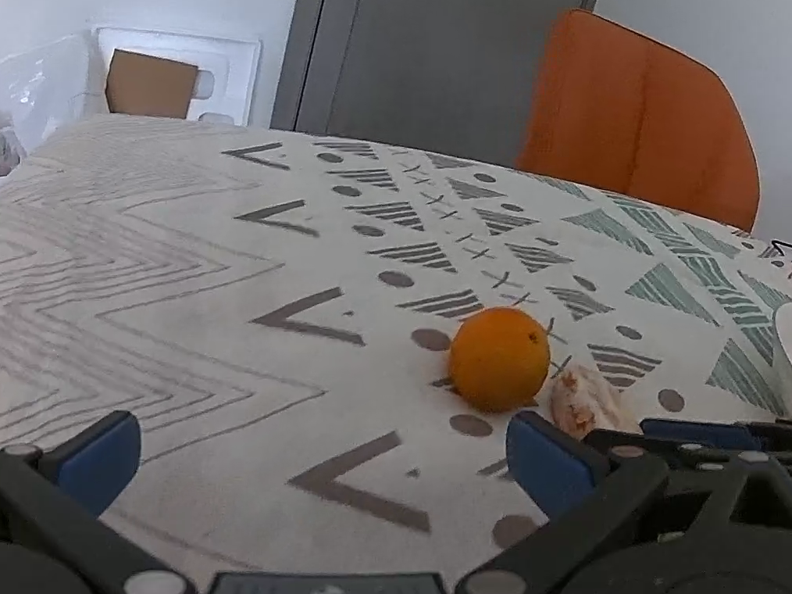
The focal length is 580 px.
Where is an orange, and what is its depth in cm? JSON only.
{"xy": [498, 355], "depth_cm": 20.9}
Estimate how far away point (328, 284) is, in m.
0.267
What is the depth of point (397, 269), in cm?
29.3
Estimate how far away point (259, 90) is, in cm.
156.3
